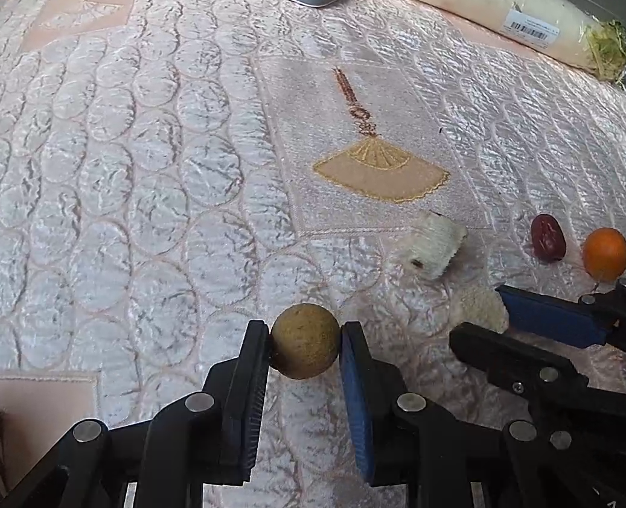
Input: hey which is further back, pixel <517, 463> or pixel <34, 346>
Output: Pixel <34, 346>
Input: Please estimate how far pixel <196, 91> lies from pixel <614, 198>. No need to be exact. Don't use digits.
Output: Thirty-two centimetres
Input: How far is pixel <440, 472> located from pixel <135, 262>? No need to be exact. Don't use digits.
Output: Fourteen centimetres
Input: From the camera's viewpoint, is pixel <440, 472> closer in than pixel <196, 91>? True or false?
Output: True
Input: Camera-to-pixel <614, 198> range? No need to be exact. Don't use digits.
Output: Twenty-three centimetres
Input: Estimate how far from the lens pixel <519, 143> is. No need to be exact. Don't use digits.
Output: Twenty-two centimetres
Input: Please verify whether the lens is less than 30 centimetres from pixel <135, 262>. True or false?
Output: True
